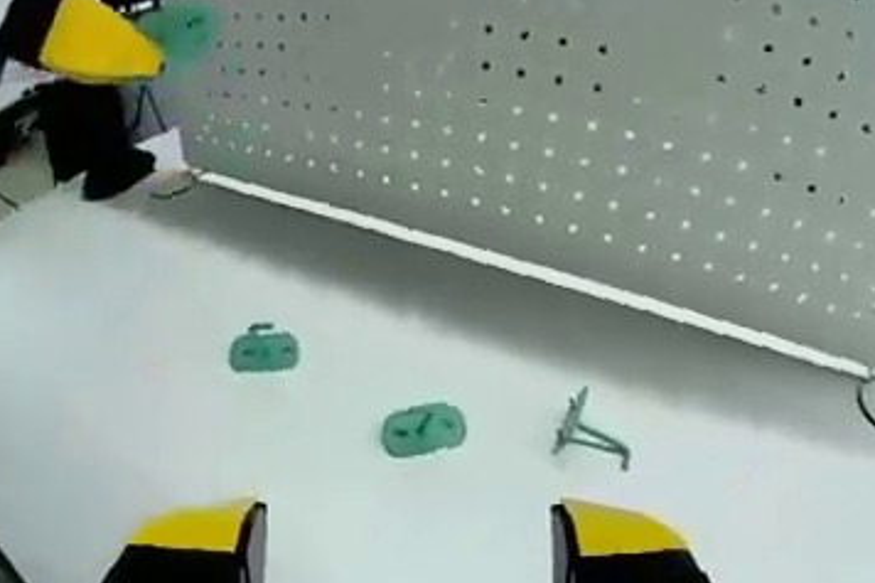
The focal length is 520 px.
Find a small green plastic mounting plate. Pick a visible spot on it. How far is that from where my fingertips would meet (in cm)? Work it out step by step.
Where the fingertips would meet: pixel (442, 474), depth ~ 12.8 cm
Small green plastic mounting plate: pixel (421, 431), depth ~ 26.4 cm
Forward = object depth - fingertip depth = 26.4 - 12.8 = 13.6 cm
Right of the fingertips ~ 0.0 cm
Down from the fingertips ~ 3.4 cm
Distance = sqrt(forward**2 + right**2 + down**2) = sqrt(13.6**2 + 0.0**2 + 3.4**2) = 14.0 cm
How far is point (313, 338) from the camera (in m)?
0.337
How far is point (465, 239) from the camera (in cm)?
40.9
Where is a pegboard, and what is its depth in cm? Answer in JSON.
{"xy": [591, 8], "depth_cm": 27.5}
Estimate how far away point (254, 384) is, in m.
0.302
